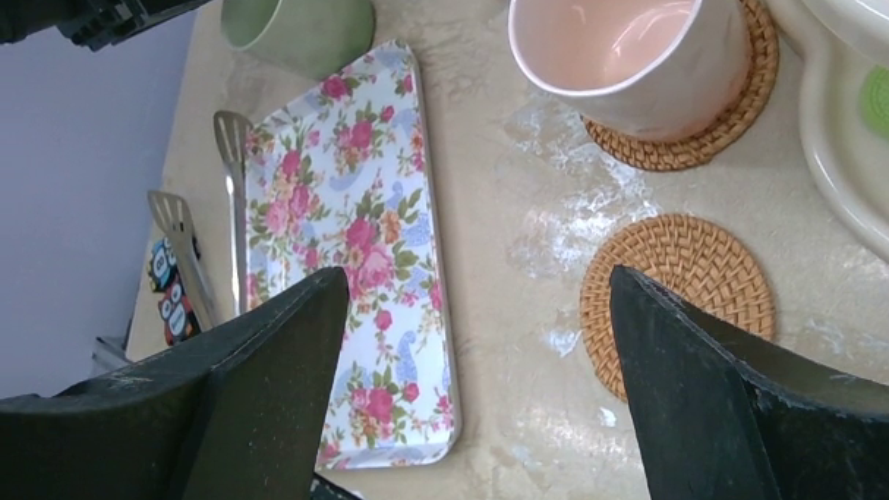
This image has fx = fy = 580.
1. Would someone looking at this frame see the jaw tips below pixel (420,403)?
no
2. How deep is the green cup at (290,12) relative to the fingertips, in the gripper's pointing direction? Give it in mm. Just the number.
286
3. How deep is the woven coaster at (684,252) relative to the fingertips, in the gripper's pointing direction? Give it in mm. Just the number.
86
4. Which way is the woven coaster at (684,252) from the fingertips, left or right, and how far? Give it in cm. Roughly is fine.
10 right
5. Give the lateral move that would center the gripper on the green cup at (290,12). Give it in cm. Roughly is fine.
13 left
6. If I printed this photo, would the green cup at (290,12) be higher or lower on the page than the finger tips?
higher
